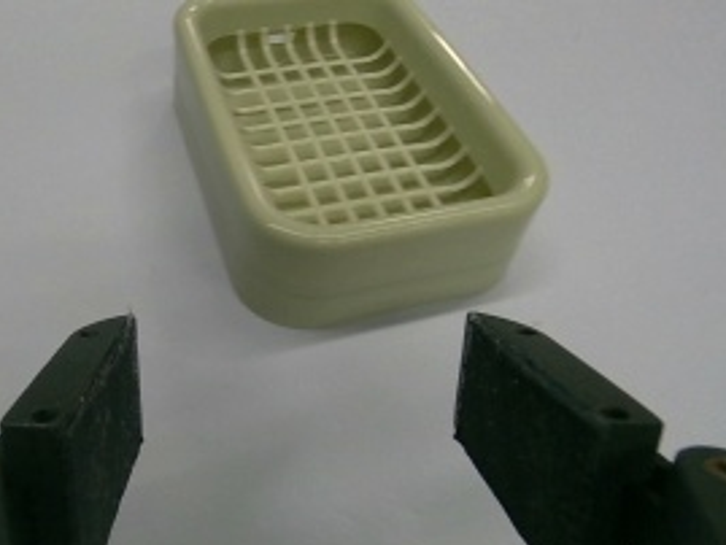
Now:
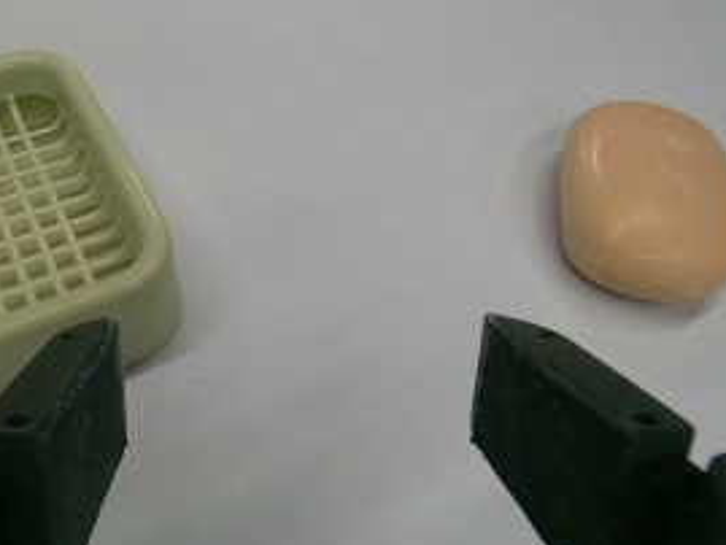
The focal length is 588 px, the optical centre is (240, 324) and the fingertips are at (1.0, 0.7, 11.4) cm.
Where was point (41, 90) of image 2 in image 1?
[364, 19]
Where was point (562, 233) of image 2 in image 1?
out of view
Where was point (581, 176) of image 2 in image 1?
out of view
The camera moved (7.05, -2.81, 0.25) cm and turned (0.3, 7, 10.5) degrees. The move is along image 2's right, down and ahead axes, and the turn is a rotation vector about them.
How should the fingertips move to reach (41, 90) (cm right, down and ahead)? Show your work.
In image 1: (364, 19)
Lens distortion: small
With the camera's turn undone = (364, 19) rotated by (-0.3, -7, -10.5) degrees = (235, 16)
Disparity in x = 235 − 41 = 194 px
Pixels from centre = 235 − 240 = -5 px
Depth = (focal length × move right − pixels from centre × move ahead) / disparity = (588 × 7.05 − (-5) × 0.25) / 194 = (4145.4 − (-1.25)) / 194 = 4146.65 / 194 = 21.4 cm
Right of the camera = (x − centre x) × depth / focal length = (41 − 240) × 21.4 / 588 = -7.2 cm
Down from the camera = (y − centre y) × depth / focal length = (90 − 324) × 21.4 / 588 = -8.5 cm
Offset = (right, down, depth) − fingertips = (-7.2, -8.5, 21.4) − (1.0, 0.7, 11.4) = (-8.2, -9.2, 10.0) cm
Would the fingertips close on that exact spot? no
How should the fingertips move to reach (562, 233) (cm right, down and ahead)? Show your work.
In image 1: out of view, so can't triangulate
Estimated depth ≈ 20.0 cm
Right of the camera = (x − centre x) × depth / focal length = (562 − 240) × 20.0 / 588 = 11.0 cm
Down from the camera = (y − centre y) × depth / focal length = (233 − 324) × 20.0 / 588 = -3.1 cm
Offset = (right, down, depth) − fingertips = (11.0, -3.1, 20.0) − (1.0, 0.7, 11.4) = (10.0, -3.8, 8.6) cm
Would the fingertips close on that exact spot? no
